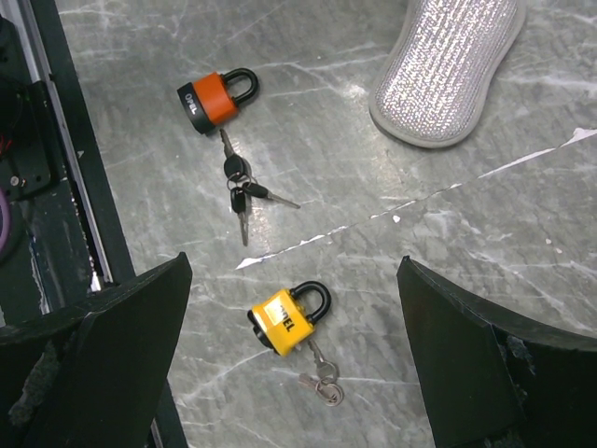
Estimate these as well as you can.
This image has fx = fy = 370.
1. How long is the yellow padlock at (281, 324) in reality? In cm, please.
roughly 7.0 cm
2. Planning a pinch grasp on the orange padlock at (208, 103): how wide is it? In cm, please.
roughly 4.3 cm
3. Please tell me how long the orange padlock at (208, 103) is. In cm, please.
roughly 7.3 cm
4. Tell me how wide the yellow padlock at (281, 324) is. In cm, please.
roughly 4.3 cm
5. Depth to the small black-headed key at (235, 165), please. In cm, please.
roughly 34.1 cm
